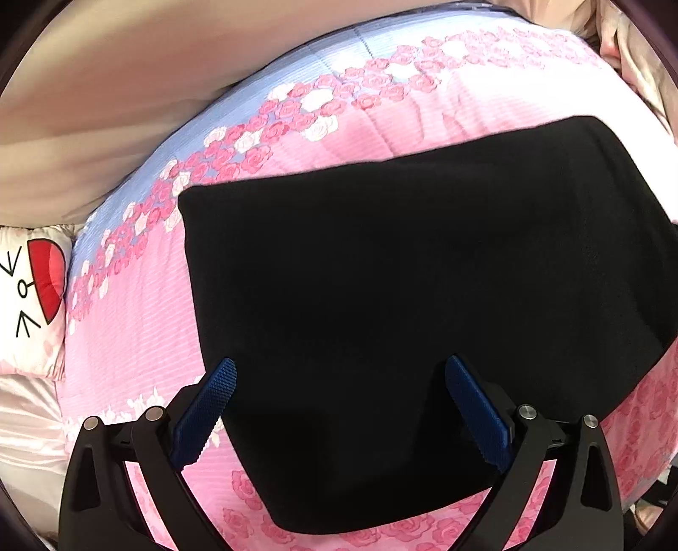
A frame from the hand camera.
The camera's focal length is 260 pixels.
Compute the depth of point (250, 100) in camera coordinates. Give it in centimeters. about 27.3 cm
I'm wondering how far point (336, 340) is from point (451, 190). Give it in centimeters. about 10.5 cm
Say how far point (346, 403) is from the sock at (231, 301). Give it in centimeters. not in frame
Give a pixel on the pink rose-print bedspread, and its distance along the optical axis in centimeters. (140, 339), 22.3 cm
